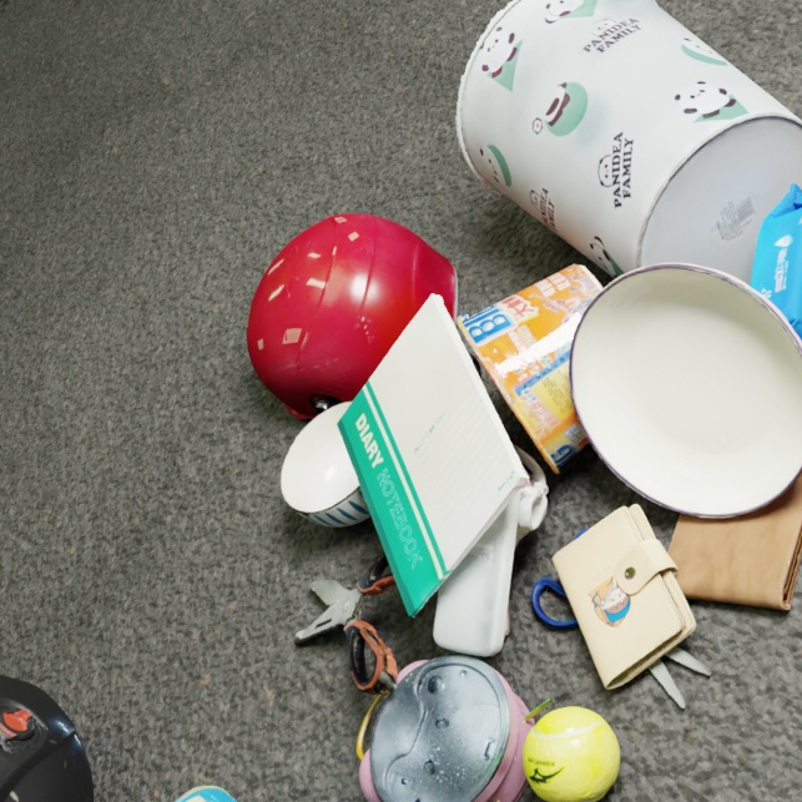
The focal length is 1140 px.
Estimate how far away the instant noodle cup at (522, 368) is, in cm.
93.1
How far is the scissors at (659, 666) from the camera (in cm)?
84.5
